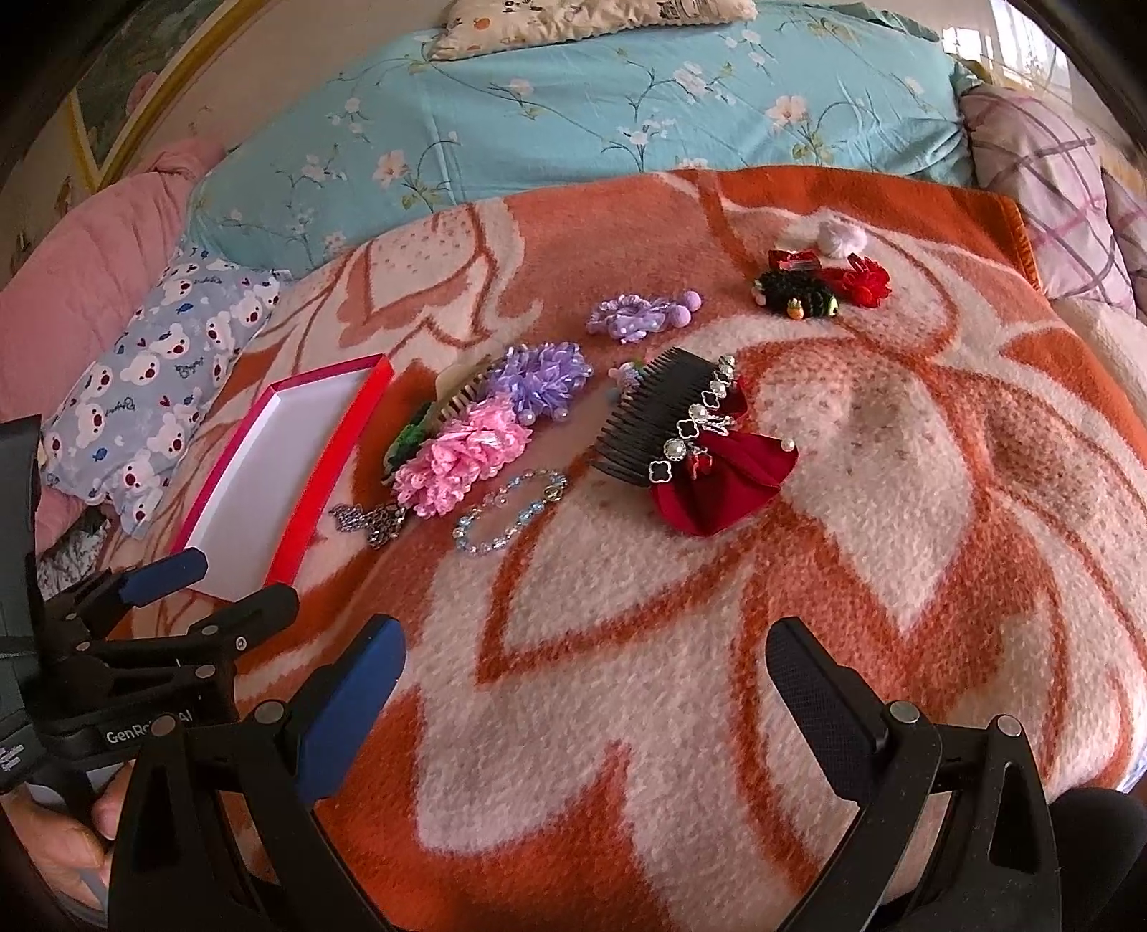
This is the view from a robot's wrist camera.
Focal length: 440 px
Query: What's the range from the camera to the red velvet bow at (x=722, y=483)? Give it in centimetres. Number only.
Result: 20.7
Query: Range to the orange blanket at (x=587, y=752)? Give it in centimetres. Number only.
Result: 15.8
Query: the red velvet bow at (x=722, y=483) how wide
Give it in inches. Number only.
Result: 1.7
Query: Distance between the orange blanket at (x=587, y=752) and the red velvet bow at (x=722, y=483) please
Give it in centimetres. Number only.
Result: 13.7
